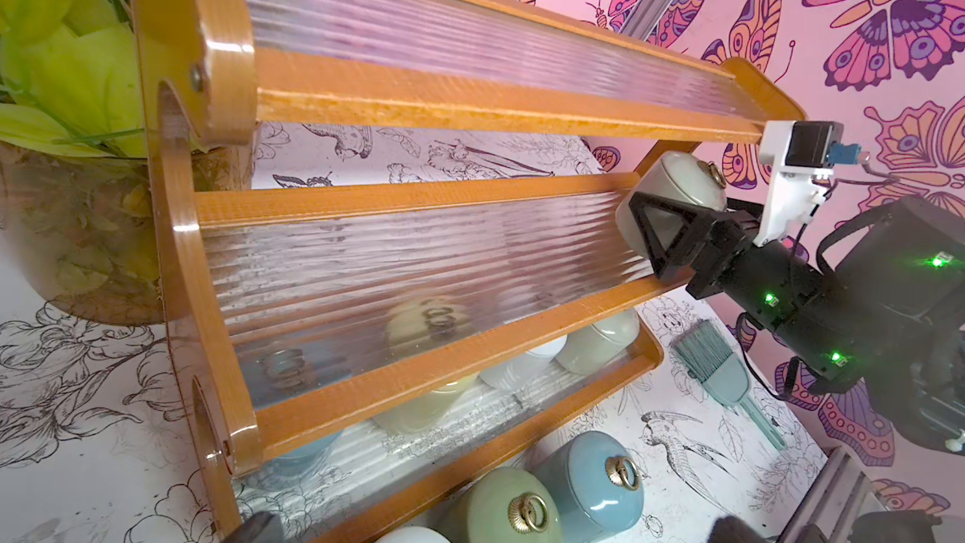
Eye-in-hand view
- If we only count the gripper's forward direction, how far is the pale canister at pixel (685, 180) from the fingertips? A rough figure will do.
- About 13 inches along the axis.
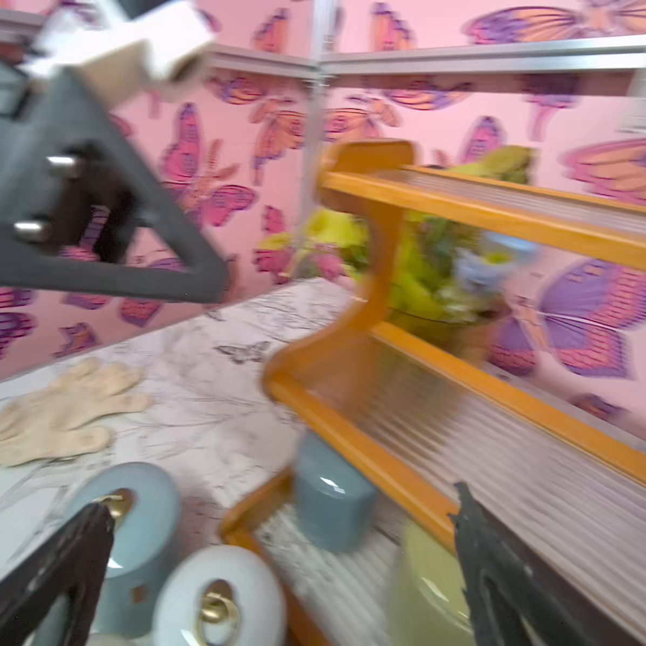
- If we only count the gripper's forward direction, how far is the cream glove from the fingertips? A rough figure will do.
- About 11 inches along the axis.
